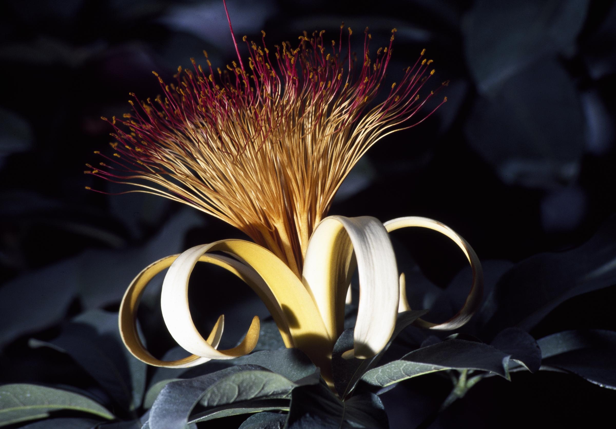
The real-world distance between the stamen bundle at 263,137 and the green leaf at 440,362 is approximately 10.2 cm.
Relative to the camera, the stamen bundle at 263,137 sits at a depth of 22.6 cm.
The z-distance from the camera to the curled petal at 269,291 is 22.6 cm.
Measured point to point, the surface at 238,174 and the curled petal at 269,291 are 4.5 cm apart.
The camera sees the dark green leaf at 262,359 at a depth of 21.9 cm.
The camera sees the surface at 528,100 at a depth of 32.0 cm.
